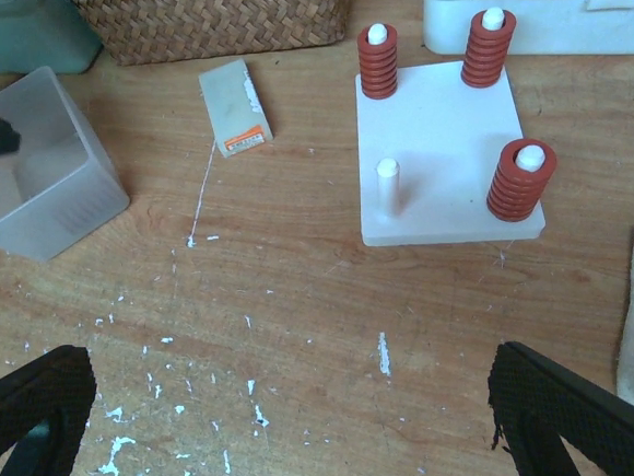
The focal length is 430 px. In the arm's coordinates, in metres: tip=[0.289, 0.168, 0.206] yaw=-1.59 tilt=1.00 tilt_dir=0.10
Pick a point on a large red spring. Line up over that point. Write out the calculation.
Large red spring: at (515, 193)
Going straight down, the gripper lands at: (355, 426)
Gap right in the image ≈ 0.109 m
Gap up in the image ≈ 0.122 m
Image right, in the arm's axes = (cos(yaw), sin(yaw)) = (cos(-1.59), sin(-1.59)) = (-0.019, -1.000)
Image up, in the arm's axes = (-sin(yaw), cos(yaw)) = (1.000, -0.019)
Move = gap right × image right + gap up × image up = 0.109 × (-0.019, -1.000) + 0.122 × (1.000, -0.019) = (0.120, -0.111) m
Target = tip + move = (0.289, 0.168) + (0.120, -0.111) = (0.409, 0.057) m
Length of the move = √(0.120² + (-0.111)²) = 0.163 m
Lined up already (within 0.02 m)? 0.163 ≥ 0.02, so no
